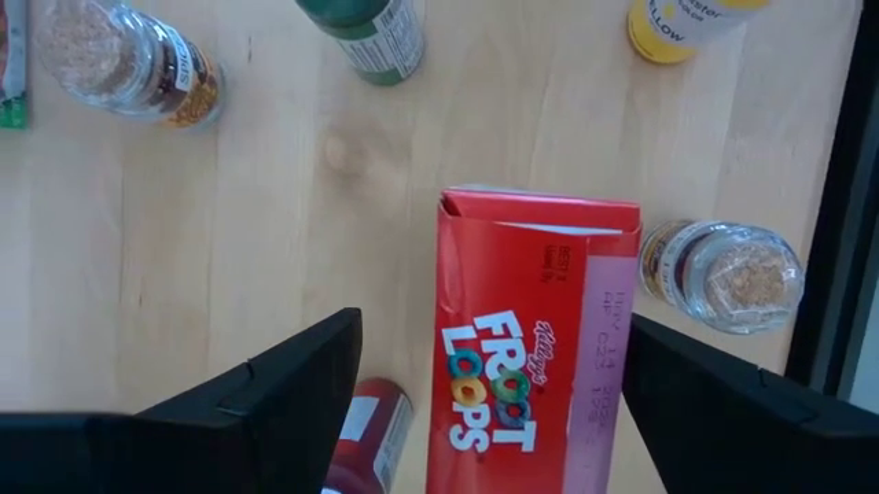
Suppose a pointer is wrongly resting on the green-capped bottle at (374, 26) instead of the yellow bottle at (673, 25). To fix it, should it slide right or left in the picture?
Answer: right
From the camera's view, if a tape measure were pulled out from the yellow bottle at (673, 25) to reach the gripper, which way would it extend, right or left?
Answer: left
